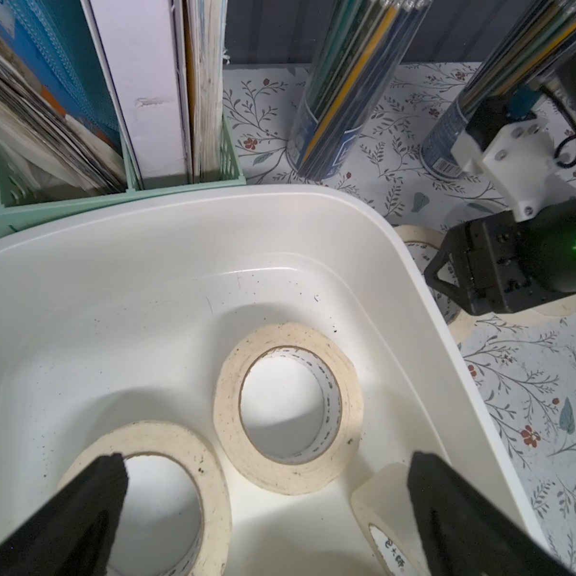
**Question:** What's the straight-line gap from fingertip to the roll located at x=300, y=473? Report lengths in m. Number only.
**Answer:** 0.153

